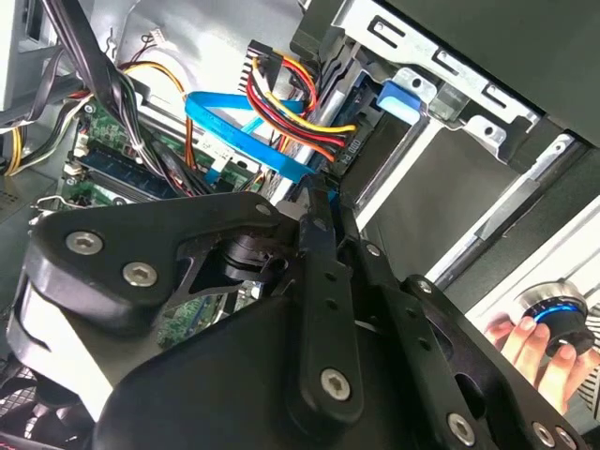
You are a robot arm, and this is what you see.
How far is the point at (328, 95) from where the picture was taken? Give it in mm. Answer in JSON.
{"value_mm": 191}

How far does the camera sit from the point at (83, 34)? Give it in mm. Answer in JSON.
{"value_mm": 161}

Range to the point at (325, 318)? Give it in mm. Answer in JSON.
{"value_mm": 76}

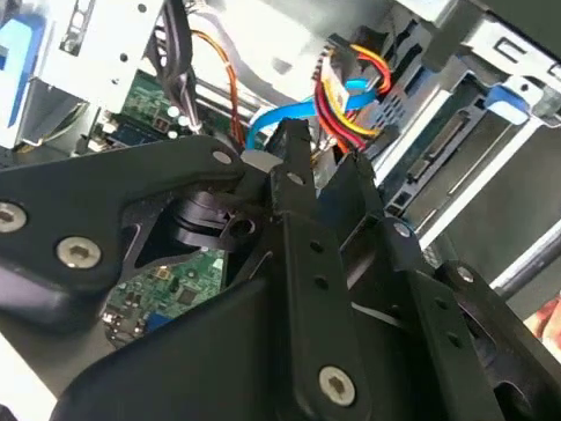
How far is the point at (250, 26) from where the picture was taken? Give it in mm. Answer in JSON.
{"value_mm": 314}

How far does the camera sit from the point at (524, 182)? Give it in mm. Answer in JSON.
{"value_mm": 261}

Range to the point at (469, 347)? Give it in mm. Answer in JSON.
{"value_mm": 84}

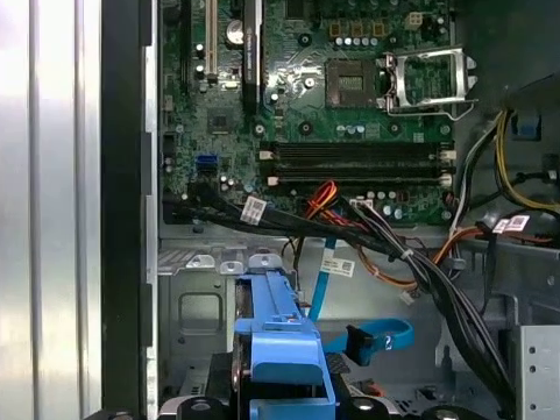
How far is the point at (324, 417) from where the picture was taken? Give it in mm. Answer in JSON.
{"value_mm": 111}

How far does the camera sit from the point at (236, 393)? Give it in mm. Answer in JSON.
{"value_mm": 121}

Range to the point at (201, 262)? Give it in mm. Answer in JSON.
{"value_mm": 241}

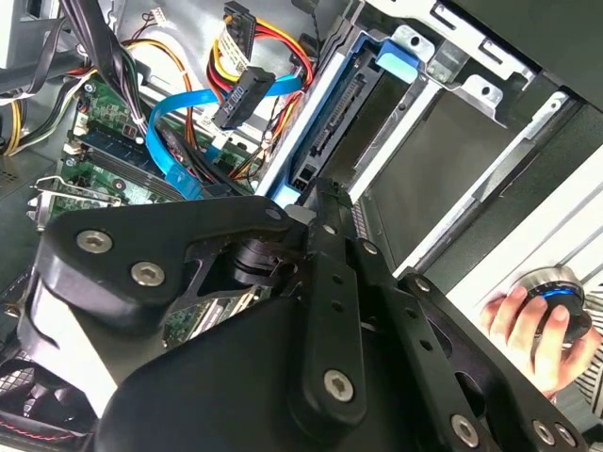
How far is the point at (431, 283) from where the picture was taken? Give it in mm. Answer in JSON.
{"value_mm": 122}

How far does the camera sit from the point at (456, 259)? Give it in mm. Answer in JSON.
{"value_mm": 174}

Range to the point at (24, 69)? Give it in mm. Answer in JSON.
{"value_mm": 211}

